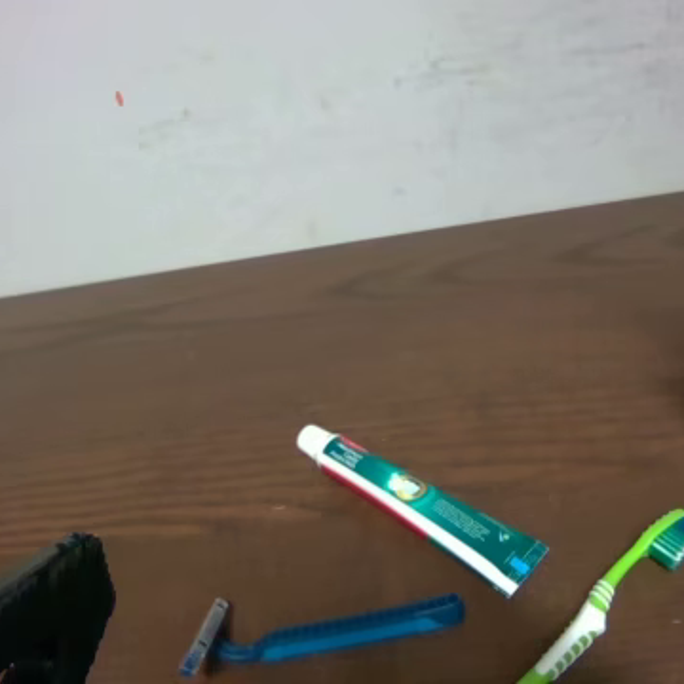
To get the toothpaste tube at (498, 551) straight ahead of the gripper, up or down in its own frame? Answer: down
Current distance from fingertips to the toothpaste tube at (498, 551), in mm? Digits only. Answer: 196
